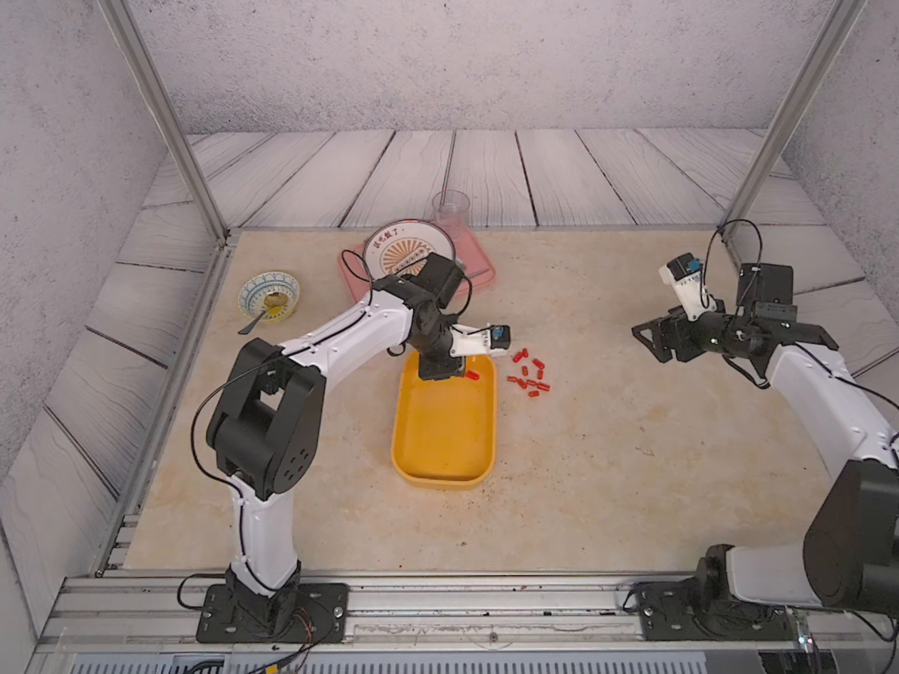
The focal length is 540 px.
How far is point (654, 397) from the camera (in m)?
0.96
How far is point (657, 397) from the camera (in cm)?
96.2
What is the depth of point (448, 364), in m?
0.81
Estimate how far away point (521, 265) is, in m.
1.18
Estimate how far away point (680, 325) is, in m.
0.76
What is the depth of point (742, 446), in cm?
90.8
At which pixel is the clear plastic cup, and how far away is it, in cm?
(451, 207), 122.3 cm
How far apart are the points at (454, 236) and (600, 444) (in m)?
0.53
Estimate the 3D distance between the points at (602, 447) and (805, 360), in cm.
41.4
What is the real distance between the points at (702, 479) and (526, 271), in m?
0.51
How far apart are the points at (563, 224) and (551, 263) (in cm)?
14.2
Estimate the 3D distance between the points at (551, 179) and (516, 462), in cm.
60.0
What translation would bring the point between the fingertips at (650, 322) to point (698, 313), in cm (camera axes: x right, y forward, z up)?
3.3, -9.6, 2.3
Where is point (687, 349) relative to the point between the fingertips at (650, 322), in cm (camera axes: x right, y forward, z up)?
1.5, -10.1, -2.9
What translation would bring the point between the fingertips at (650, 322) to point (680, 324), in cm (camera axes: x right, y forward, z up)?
0.2, -10.8, 0.8
